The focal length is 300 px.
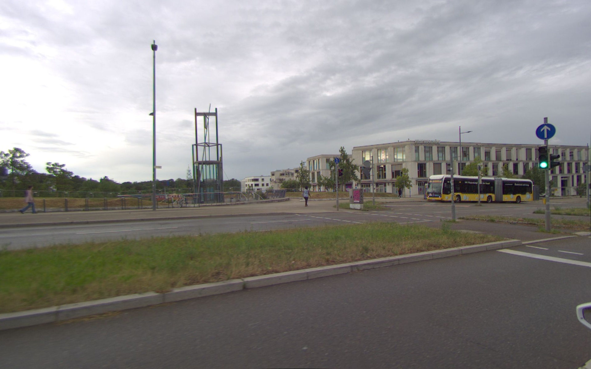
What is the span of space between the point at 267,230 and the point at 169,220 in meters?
5.50

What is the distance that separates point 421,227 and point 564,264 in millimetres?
4200

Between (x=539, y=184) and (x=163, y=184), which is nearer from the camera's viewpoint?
(x=163, y=184)

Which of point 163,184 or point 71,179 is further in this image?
point 71,179

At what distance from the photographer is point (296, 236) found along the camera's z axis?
7.67 metres

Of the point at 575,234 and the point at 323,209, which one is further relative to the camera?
the point at 323,209

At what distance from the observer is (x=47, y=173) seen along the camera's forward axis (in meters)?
69.7

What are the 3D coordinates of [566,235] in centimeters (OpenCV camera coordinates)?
(874, 153, 985)

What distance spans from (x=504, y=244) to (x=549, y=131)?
603cm

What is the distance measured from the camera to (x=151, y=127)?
18868 millimetres

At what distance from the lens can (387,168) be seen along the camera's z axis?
7533 centimetres

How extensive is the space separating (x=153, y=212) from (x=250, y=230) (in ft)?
28.2

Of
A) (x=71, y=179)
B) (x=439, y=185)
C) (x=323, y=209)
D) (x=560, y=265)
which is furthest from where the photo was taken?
(x=71, y=179)

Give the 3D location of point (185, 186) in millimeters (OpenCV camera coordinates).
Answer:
(-18075, -43, 48815)

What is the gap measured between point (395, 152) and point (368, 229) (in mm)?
70132

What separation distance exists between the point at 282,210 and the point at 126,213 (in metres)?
7.99

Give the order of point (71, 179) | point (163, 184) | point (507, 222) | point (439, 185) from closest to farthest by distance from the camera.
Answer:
point (507, 222)
point (439, 185)
point (163, 184)
point (71, 179)

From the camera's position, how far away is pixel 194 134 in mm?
38991

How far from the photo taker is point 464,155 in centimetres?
7963

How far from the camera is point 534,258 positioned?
21.6 feet

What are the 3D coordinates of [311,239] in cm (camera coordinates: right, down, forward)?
(33, 118, 698)

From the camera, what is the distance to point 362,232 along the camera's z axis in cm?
845

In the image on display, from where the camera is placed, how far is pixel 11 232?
9186 millimetres
